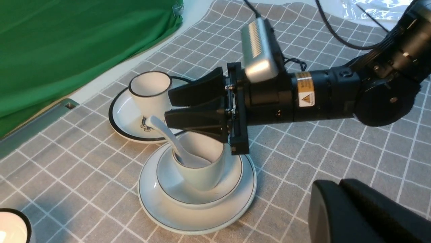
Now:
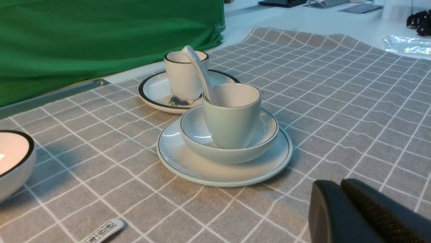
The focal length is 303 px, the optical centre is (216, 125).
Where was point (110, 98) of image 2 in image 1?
[82, 126]
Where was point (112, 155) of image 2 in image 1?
[99, 204]
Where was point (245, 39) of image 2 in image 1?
[205, 16]
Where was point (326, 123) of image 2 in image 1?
[286, 134]
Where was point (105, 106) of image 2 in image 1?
[80, 140]
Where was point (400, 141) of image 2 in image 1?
[349, 149]
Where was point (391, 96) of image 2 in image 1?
hidden
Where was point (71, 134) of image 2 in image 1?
[56, 182]
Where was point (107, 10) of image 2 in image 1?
[57, 29]
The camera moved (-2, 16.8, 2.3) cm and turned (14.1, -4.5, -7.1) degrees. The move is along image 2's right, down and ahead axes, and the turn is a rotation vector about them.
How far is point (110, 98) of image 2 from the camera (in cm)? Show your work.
Match in image 1: (82, 126)
Lens distortion: small
Without the rotation = (82, 126) rotated by (-14.1, 4.5, 7.1) degrees = (103, 185)
Shift in y = 185 - 98 = 87 px
Pixels from centre = 185 - 125 = 60 px
Depth = (focal length * move down - pixels from centre * move ahead) / shift = (303 * 16.8 - 60 * 2.3) / 87 = (5090.4 - 138) / 87 = 4952.4 / 87 = 56.9 cm
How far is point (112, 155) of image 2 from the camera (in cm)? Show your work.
Match in image 1: (99, 204)
Lens distortion: small
Without the rotation = (99, 204) rotated by (-14.1, 4.5, 7.1) degrees = (102, 272)
Shift in y = 272 - 155 = 117 px
Pixels from centre = 272 - 125 = 147 px
Depth = (focal length * move down - pixels from centre * move ahead) / shift = (303 * 16.8 - 147 * 2.3) / 117 = (5090.4 - 338.1) / 117 = 4752.3 / 117 = 40.6 cm
